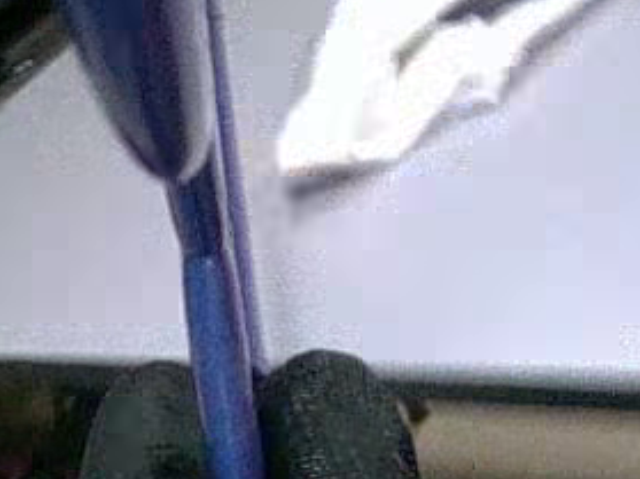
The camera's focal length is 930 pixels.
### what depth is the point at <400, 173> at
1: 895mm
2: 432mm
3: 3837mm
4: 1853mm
2

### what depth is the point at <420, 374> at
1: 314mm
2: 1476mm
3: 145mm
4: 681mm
1

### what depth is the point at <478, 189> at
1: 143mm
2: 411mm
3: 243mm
2

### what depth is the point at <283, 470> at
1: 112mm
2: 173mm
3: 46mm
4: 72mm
4

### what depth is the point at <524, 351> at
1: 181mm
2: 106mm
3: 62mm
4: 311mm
4

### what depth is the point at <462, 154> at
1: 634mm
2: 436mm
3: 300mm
2

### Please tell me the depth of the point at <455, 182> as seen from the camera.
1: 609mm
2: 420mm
2

